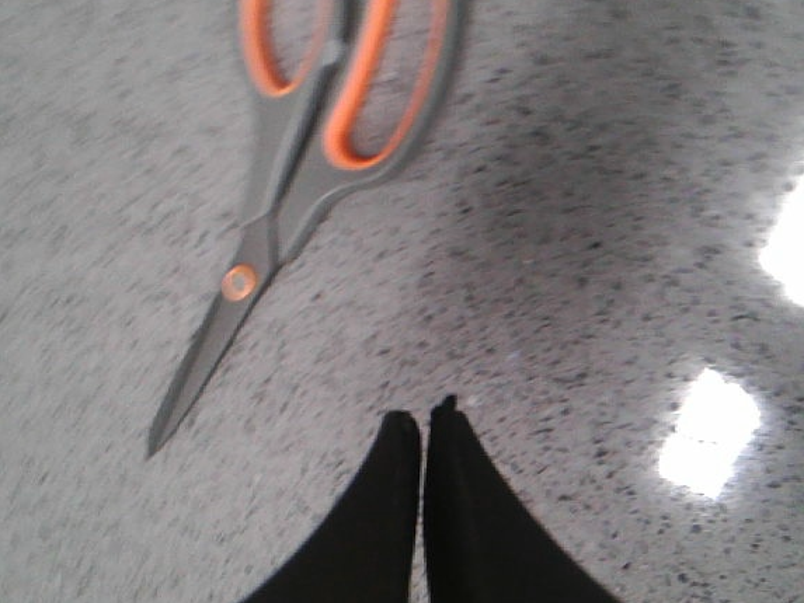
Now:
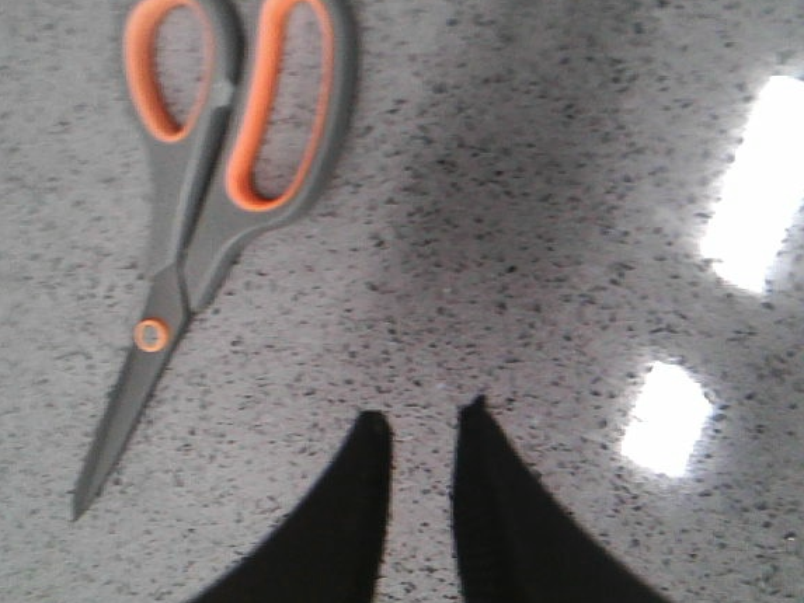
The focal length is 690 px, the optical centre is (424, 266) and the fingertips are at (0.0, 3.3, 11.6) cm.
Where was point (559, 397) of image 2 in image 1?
[632, 376]
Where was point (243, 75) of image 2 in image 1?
[354, 33]
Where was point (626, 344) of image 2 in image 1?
[706, 328]
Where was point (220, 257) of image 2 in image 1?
[312, 211]
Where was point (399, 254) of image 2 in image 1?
[483, 222]
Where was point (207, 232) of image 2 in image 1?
[302, 186]
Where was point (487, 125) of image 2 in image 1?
[586, 100]
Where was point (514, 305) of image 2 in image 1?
[595, 280]
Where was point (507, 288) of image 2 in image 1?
[589, 263]
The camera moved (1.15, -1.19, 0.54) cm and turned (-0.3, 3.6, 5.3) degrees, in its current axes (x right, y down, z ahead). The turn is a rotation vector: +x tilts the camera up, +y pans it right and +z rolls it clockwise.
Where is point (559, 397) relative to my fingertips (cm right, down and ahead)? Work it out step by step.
In image 1: (632, 376)
Lens distortion: small
Without the rotation = (632, 376) rotated by (0.3, -3.6, -5.3) degrees = (594, 353)
Shift in y = 353 - 397 = -44 px
Pixels from centre = 353 - 266 = 87 px
Depth = (focal length * move down - pixels from centre * move ahead) / shift = (690 * (-1.19) - 87 * 0.54) / (-44) = (-821.1 - 46.98) / (-44) = -868.08 / (-44) = 19.7 cm
Right of the camera = (x - centre x) * depth / focal length = (559 - 424) * 19.7 / 690 = 3.9 cm
Down from the camera = (y - centre y) * depth / focal length = (397 - 266) * 19.7 / 690 = 3.7 cm
From the fingertips = (right, down, depth) - fingertips = (3.9, 3.7, 19.7) - (0.0, 3.3, 11.6) = (3.9, 0.4, 8.1) cm
Between the fingers? no
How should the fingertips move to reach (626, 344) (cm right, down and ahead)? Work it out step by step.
In image 1: (706, 328)
Lens distortion: small
Without the rotation = (706, 328) rotated by (0.3, -3.6, -5.3) degrees = (661, 299)
Shift in y = 299 - 344 = -45 px
Pixels from centre = 299 - 266 = 33 px
Depth = (focal length * move down - pixels from centre * move ahead) / shift = (690 * (-1.19) - 33 * 0.54) / (-45) = (-821.1 - 17.82) / (-45) = -838.92 / (-45) = 18.6 cm
Right of the camera = (x - centre x) * depth / focal length = (626 - 424) * 18.6 / 690 = 5.4 cm
Down from the camera = (y - centre y) * depth / focal length = (344 - 266) * 18.6 / 690 = 2.1 cm
From the fingertips = (right, down, depth) - fingertips = (5.4, 2.1, 18.6) - (0.0, 3.3, 11.6) = (5.4, -1.2, 7.0) cm
Between the fingers? no
